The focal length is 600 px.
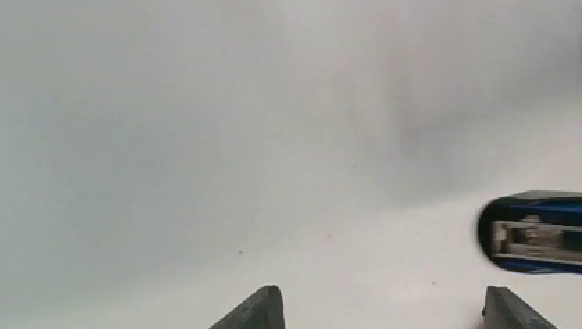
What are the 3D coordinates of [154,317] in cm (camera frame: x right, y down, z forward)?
(-5.0, 5.7, 22.7)

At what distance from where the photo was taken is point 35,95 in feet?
0.770

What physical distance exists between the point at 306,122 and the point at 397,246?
0.215ft

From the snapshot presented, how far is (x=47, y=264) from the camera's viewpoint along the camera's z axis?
0.732 feet

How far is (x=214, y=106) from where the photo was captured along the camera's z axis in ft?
0.818

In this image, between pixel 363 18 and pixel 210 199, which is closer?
pixel 210 199

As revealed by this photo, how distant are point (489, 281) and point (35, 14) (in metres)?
0.211

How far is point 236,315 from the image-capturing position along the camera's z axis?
0.124 metres

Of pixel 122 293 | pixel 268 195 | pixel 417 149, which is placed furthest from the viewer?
pixel 417 149

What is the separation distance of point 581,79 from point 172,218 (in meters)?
0.215

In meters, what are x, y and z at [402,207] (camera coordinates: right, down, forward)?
(0.049, 0.019, 0.260)

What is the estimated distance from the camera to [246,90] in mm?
254

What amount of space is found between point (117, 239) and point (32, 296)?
33mm

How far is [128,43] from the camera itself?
0.247 metres

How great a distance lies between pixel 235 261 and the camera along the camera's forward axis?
0.238 meters

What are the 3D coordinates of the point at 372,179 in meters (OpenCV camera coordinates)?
(0.036, 0.007, 0.259)

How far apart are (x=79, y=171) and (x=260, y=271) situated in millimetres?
75

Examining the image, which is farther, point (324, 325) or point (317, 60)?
point (317, 60)

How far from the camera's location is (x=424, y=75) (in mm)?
276

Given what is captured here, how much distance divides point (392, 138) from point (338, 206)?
1.59 inches

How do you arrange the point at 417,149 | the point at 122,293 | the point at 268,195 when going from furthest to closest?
1. the point at 417,149
2. the point at 268,195
3. the point at 122,293

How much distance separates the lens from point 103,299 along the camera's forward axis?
0.225 m
